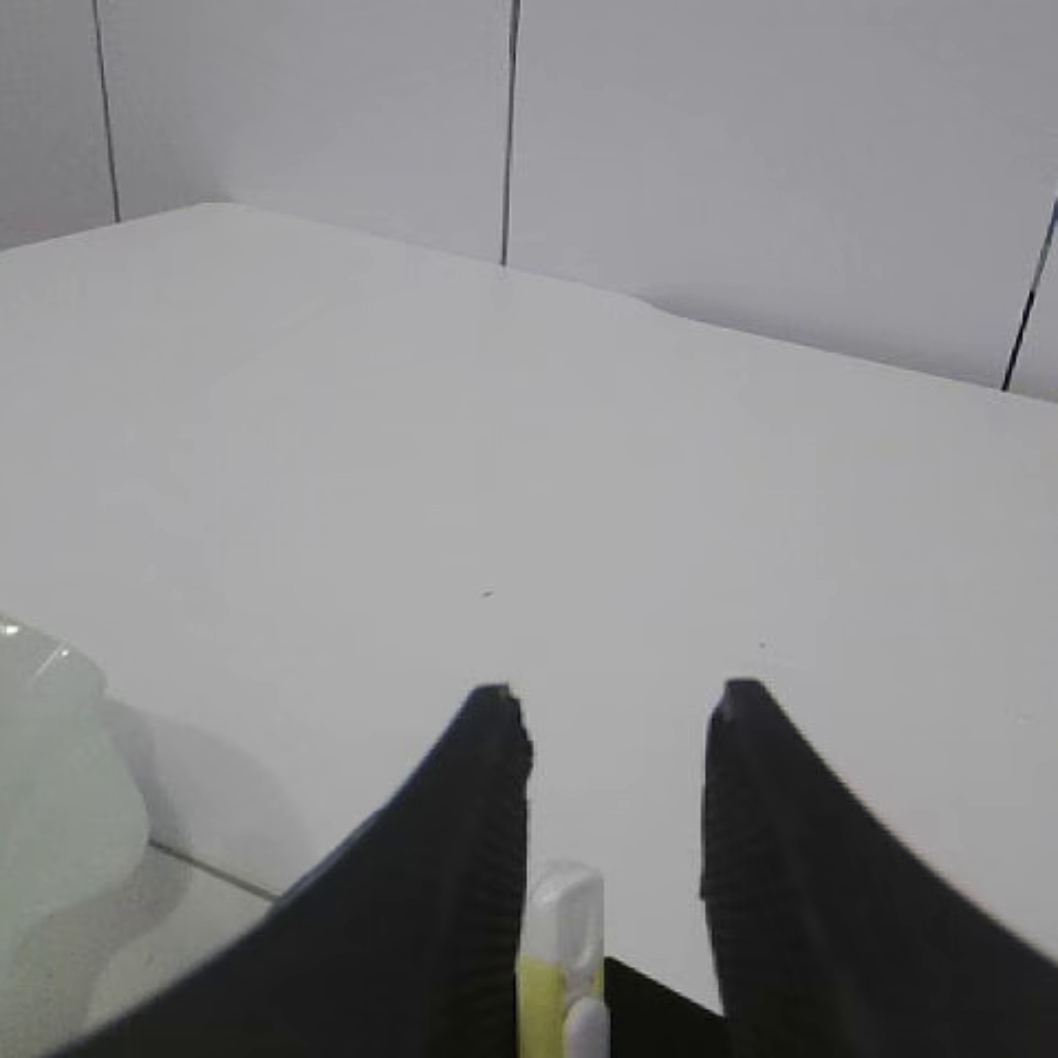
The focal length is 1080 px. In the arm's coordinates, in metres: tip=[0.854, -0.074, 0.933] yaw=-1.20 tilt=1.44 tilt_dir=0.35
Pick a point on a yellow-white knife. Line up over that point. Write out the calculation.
Yellow-white knife: pixel (567, 948)
Spot straight below the gripper: below the picture
Offset right in the picture ≈ 0.001 m
Offset up in the picture ≈ 0.018 m
Picture right, in the arm's axes = (cos(yaw), sin(yaw)) = (cos(-1.20), sin(-1.20)) = (0.362, -0.932)
Picture up, in the arm's axes = (-sin(yaw), cos(yaw)) = (0.932, 0.362)
Move = offset right × picture right + offset up × picture up = 0.001 × (0.362, -0.932) + 0.018 × (0.932, 0.362) = (0.017, 0.006) m
New position = tip + move = (0.854, -0.074) + (0.017, 0.006) = (0.871, -0.068) m
Distance to move = √(0.017² + 0.006²) = 0.018 m
Lined up before the move (within 0.02 m)? 0.018 < 0.02, so yes
